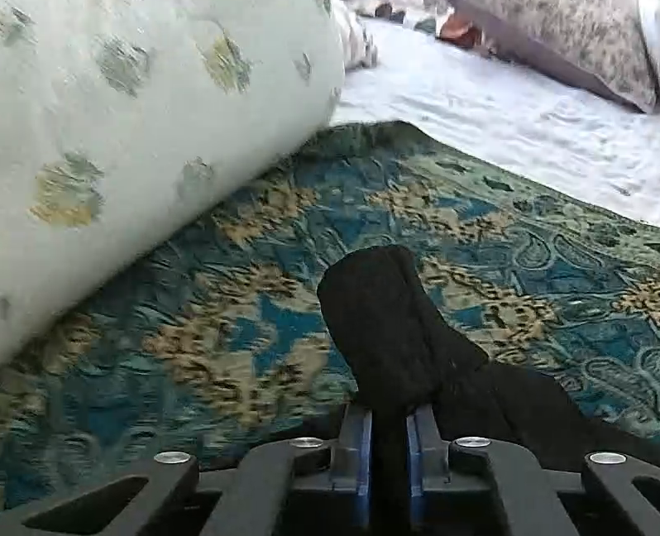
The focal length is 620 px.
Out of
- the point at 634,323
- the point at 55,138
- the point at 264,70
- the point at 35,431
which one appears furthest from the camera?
the point at 264,70

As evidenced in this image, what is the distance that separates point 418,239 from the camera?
45.6cm

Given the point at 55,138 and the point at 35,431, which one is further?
the point at 55,138

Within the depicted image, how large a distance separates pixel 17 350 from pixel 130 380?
0.223ft

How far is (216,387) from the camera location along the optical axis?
0.316 meters

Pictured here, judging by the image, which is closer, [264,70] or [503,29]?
[264,70]

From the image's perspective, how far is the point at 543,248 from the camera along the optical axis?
0.461 meters

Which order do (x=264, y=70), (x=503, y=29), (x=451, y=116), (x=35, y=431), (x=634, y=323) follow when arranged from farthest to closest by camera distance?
(x=503, y=29)
(x=451, y=116)
(x=264, y=70)
(x=634, y=323)
(x=35, y=431)

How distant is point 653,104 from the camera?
0.852 m

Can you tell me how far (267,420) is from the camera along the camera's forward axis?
0.980 feet

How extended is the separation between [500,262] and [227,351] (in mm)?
213

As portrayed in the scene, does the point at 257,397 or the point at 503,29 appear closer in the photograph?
the point at 257,397

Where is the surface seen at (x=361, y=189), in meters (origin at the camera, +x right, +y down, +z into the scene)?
(0.026, -0.066, 0.522)

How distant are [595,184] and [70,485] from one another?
54.1cm

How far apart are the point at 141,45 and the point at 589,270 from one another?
0.357m

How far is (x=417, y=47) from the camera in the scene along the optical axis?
1.039 meters

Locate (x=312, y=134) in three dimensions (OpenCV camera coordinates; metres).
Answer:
(-0.018, -0.124, 0.567)

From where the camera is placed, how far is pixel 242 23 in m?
0.446

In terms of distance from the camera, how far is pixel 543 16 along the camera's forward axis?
2.951ft

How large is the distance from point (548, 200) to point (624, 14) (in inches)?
22.02

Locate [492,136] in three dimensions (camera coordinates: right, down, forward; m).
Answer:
(0.182, -0.150, 0.673)

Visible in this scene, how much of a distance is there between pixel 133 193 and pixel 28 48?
0.360 ft

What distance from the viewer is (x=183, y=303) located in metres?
0.373
